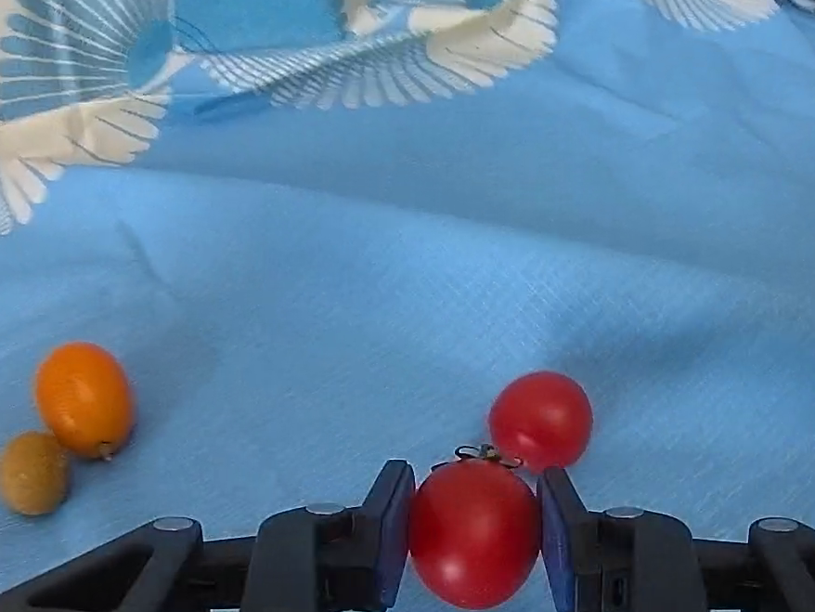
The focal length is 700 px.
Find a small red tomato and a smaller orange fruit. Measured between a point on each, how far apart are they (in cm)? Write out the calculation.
Small red tomato: at (543, 414), depth ≈ 19.6 cm
Smaller orange fruit: at (84, 397), depth ≈ 20.0 cm
Gap across the image ≈ 14.6 cm
Depth gap = 20.0 − 19.6 = 0.4 cm
Distance = √(gap across the image² + depth gap²) = √(14.6² + 0.4²) = 14.6 cm
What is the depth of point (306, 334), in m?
0.250
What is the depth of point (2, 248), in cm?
29.6
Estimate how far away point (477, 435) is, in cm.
21.4
